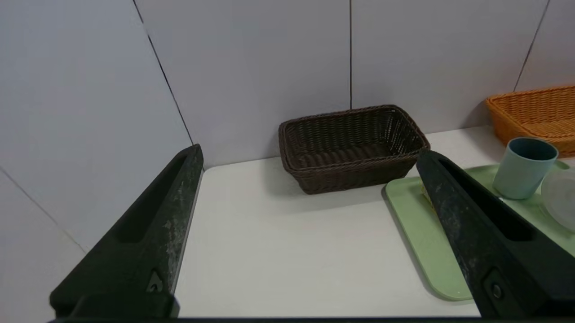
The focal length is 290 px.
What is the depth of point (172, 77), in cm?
61.8
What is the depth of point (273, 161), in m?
0.76
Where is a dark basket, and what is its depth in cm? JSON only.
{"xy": [350, 146], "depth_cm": 73.9}
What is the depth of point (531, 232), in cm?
7.6
